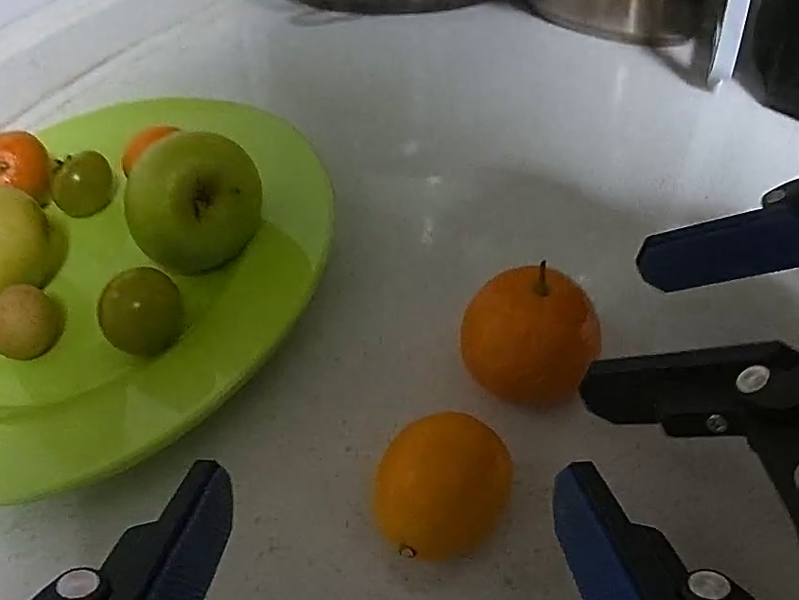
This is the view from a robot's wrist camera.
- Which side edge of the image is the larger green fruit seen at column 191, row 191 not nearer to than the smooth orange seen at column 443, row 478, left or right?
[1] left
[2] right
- 2
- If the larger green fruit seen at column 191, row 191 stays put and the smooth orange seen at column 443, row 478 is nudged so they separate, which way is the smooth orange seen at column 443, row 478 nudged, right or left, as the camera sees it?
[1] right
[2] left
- 1
